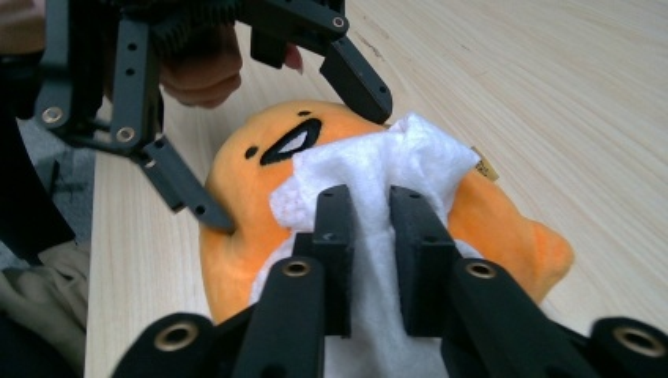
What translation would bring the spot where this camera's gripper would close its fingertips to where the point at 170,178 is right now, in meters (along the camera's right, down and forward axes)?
(-0.064, -0.012, 0.004)

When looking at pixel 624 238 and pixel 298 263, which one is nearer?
pixel 298 263

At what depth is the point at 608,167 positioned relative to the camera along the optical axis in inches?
8.95

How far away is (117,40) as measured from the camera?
0.420 feet

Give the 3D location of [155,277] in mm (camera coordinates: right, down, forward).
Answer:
(-102, 51, 196)

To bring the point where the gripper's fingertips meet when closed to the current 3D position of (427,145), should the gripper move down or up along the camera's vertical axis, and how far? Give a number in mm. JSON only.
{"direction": "up", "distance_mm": 22}

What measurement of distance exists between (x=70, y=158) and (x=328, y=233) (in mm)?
1521

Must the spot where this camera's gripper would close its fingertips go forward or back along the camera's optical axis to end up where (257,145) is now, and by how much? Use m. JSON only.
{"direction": "forward", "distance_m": 0.018}

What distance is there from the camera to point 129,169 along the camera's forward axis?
252 millimetres

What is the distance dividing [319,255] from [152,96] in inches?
3.76

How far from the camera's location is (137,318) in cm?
18.2

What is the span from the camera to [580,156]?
23.6 centimetres

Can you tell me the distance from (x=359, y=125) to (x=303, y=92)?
180mm

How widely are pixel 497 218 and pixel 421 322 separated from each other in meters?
0.050

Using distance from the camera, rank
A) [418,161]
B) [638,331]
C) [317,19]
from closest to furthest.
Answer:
[638,331] → [418,161] → [317,19]

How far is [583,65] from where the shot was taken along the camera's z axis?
30.2 centimetres

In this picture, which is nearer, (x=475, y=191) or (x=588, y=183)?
(x=475, y=191)

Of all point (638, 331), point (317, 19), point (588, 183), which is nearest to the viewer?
point (638, 331)

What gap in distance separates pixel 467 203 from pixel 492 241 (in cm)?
1.4

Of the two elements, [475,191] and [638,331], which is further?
[475,191]

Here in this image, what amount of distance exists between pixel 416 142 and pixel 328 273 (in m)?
0.051

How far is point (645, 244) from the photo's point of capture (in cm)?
19.1

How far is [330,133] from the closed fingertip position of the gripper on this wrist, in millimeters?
34

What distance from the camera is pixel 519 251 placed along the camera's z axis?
10.5 cm

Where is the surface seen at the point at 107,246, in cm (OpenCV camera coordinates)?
(-14.0, 3.5, 21.1)

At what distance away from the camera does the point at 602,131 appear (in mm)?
250

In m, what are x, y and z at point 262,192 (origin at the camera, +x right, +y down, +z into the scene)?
(-0.023, 0.001, 0.112)
